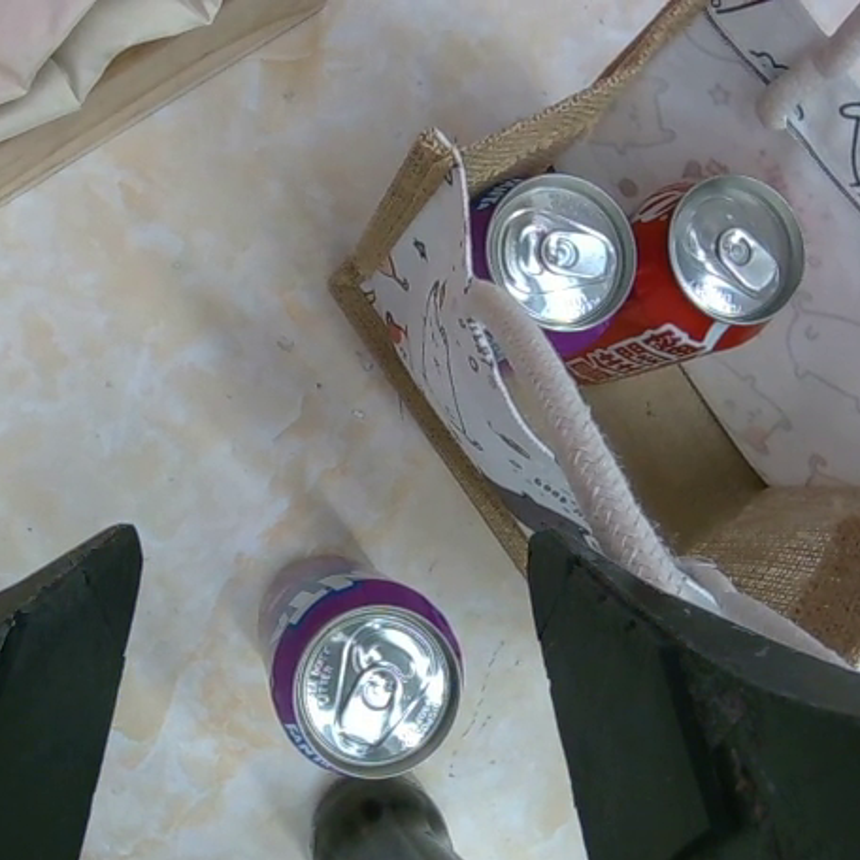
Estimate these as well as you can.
Tell the distance of the fingers tips to the can at 364,661. A rough figure will do.
roughly 9 cm
Would the gripper still be short of the canvas bag at 813,551 after advancing 3 cm in the direction it points? Return a boolean.
true
Where does the canvas bag at 813,551 sit, left or right, with respect to the gripper?
right
